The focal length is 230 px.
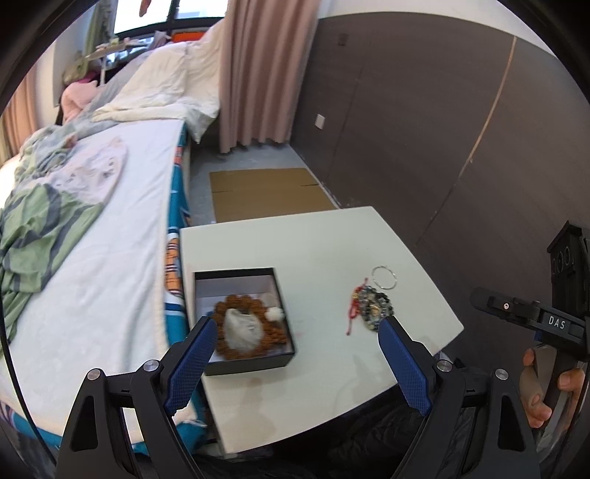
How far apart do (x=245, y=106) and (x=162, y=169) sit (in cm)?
116.1

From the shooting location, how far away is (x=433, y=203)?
2.377 feet

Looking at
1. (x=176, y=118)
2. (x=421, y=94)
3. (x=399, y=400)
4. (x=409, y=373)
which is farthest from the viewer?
(x=176, y=118)

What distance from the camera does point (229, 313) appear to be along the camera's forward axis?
253 mm

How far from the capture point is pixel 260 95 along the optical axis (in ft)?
4.351

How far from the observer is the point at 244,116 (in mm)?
1382

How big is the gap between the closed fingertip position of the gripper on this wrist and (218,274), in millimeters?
173

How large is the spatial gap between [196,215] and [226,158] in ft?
2.157

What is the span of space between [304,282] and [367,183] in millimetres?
874

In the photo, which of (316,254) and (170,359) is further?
(316,254)

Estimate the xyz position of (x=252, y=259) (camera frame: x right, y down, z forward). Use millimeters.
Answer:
(-72, 6, 371)

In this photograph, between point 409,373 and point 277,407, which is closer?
point 409,373

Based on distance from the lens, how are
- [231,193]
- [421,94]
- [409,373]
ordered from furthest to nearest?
[231,193]
[421,94]
[409,373]

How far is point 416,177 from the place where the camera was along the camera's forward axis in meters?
0.778

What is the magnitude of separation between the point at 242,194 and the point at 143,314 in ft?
3.536

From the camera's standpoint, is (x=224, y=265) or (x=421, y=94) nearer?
(x=224, y=265)

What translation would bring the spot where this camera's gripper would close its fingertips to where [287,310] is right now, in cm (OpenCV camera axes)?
(-1.2, 4.3, 19.2)

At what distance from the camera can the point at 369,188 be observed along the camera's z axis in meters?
1.050

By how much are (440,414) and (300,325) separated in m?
0.273

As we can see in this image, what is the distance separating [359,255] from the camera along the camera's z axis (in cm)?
42.5

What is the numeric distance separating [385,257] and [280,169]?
1269 millimetres

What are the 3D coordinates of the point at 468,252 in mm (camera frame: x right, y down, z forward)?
(588, -13, 616)

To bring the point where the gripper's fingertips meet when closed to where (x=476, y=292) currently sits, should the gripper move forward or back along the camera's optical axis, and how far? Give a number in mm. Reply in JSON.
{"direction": "forward", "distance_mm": 31}

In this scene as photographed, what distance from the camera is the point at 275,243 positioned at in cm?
40.5

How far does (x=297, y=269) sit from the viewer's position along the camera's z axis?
376mm

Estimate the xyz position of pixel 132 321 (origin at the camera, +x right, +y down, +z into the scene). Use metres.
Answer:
(-0.226, 0.090, 0.244)

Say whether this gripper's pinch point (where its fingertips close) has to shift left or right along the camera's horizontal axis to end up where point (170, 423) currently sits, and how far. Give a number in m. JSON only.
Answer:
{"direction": "left", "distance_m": 0.037}
